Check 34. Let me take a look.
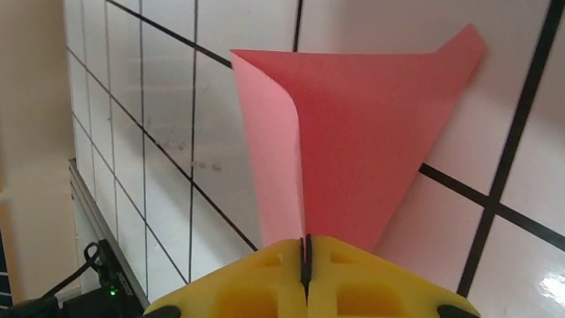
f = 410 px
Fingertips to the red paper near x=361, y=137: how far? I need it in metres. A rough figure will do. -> 0.05 meters
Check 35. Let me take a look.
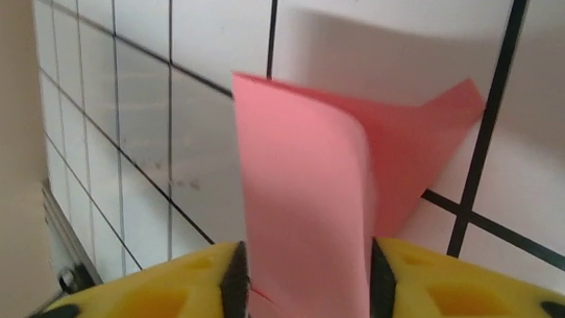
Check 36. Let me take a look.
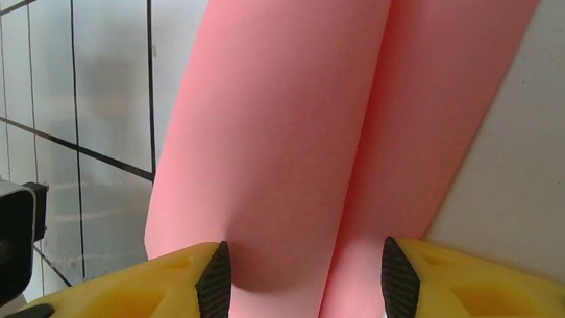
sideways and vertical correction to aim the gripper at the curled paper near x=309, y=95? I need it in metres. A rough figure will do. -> Right: 0.00 meters; up: 0.03 meters
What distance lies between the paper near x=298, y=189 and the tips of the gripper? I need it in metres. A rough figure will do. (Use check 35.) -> 0.04 meters
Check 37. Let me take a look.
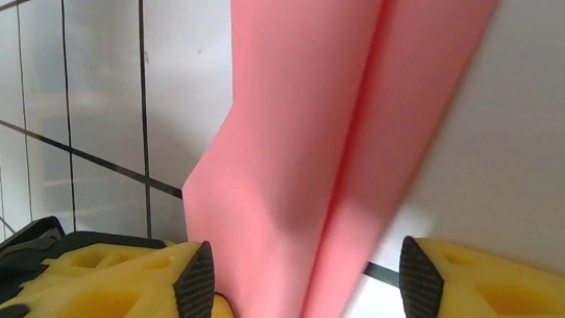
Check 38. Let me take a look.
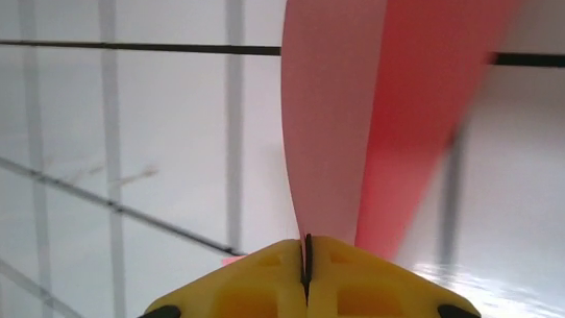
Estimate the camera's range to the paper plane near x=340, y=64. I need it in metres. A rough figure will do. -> 0.15 meters
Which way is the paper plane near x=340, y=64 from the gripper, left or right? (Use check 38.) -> Right
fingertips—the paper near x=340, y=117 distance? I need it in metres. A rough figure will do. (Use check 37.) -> 0.04 meters
